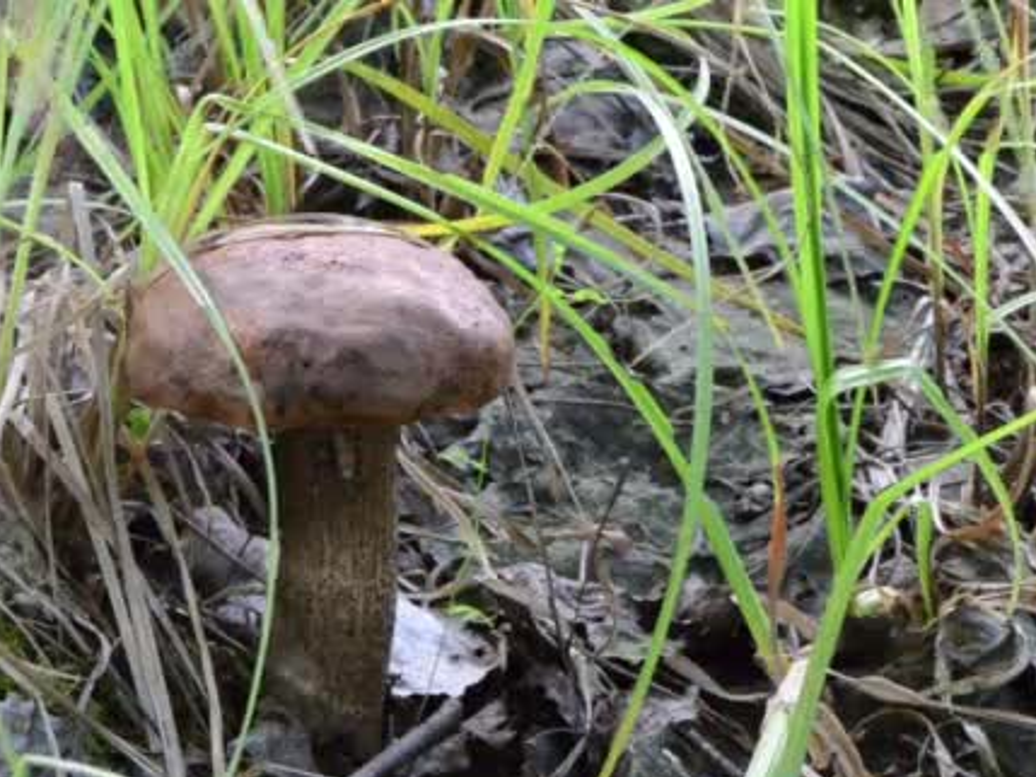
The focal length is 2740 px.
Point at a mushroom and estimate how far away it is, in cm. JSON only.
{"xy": [327, 416], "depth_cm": 58.5}
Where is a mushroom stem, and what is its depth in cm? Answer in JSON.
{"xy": [336, 577], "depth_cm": 64.7}
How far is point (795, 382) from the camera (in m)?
0.83
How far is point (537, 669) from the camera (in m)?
0.70
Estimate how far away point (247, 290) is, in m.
0.58
